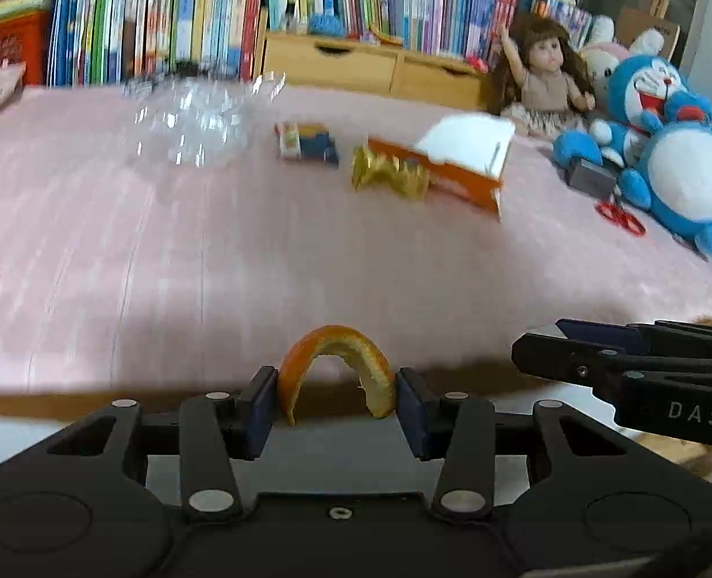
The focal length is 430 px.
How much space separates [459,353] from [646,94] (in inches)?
23.76

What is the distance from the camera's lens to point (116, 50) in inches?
22.02

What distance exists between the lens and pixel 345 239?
0.297 metres

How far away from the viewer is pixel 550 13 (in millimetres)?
651

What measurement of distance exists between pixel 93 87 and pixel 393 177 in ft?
1.728

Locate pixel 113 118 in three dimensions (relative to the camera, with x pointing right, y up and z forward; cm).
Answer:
(-28.6, 20.1, 42.2)

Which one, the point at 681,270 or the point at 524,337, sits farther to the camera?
the point at 681,270

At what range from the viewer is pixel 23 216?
0.245 m

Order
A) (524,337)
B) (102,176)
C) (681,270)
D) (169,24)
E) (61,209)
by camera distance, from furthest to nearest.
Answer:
(169,24), (681,270), (102,176), (61,209), (524,337)

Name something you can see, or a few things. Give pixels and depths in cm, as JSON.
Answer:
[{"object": "gold wrapper", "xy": [388, 175], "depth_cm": 35.2}, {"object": "doll", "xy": [544, 77], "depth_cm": 66.4}, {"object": "curved orange peel", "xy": [335, 338], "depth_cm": 14.7}, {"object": "grey box", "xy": [587, 175], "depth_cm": 50.8}, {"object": "wooden drawer box", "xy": [370, 67], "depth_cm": 69.6}, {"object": "pink table", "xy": [169, 268], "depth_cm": 23.7}]

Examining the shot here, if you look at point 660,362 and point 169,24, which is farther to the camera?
point 169,24

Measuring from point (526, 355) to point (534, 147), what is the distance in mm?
559

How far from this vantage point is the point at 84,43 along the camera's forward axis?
515mm

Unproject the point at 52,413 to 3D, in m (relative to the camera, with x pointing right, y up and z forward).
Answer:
(-0.146, -0.062, 0.163)

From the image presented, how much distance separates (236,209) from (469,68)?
64.5cm

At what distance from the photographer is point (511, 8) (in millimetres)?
694

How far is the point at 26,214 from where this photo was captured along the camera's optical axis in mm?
247

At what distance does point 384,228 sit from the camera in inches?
12.59
